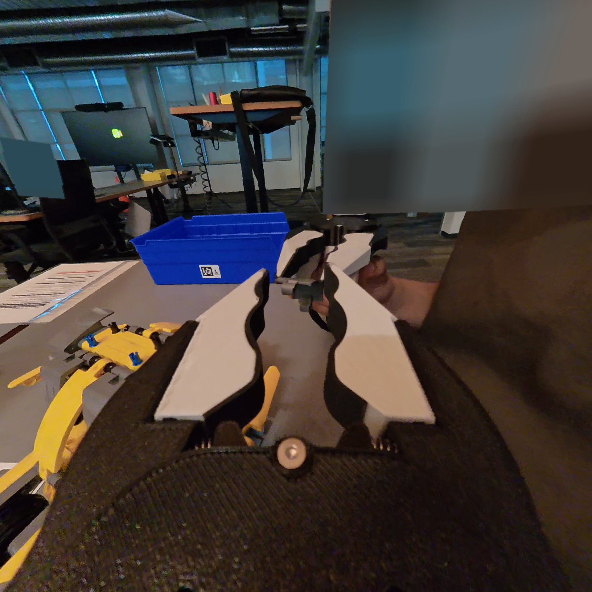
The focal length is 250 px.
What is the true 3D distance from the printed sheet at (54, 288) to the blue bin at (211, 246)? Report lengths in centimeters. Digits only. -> 38.9
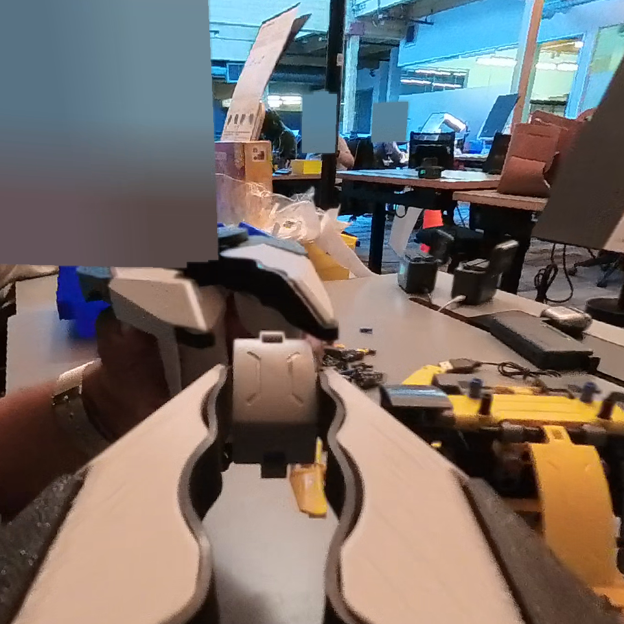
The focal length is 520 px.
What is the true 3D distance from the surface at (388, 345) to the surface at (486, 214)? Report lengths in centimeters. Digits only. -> 224.5
